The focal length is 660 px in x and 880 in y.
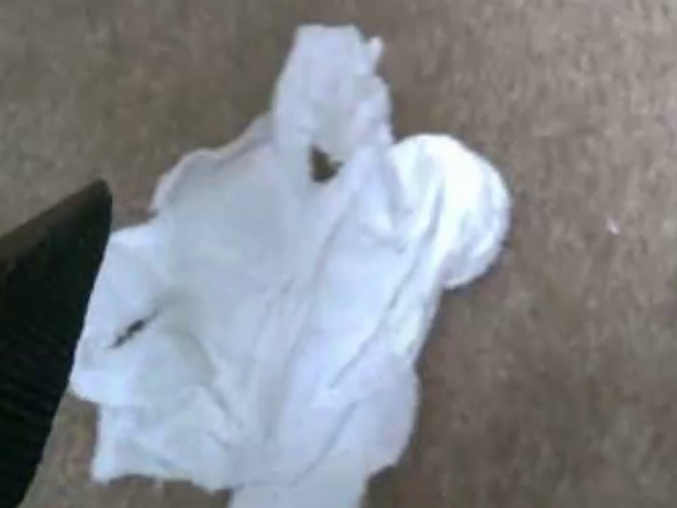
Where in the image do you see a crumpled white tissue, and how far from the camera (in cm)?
(301, 305), 14.1 cm

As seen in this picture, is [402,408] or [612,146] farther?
[612,146]

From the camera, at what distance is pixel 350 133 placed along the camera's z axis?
145 mm

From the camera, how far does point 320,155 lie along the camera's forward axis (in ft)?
0.47

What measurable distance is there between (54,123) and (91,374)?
0.05m

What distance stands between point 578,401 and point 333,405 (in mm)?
57

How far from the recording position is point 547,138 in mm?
170

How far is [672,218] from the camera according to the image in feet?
0.54

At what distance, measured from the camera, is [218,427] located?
0.457 feet

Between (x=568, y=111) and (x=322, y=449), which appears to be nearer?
(x=322, y=449)

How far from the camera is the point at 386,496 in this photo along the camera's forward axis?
5.71 inches

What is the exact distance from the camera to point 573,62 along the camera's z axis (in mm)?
176

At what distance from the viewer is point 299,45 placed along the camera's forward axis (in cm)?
14.3

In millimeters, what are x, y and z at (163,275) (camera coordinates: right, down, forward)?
(-38, 3, 142)

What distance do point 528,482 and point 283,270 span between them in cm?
6.4

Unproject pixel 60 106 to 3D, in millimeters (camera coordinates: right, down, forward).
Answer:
(-72, -29, 168)

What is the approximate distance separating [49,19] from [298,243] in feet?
0.29
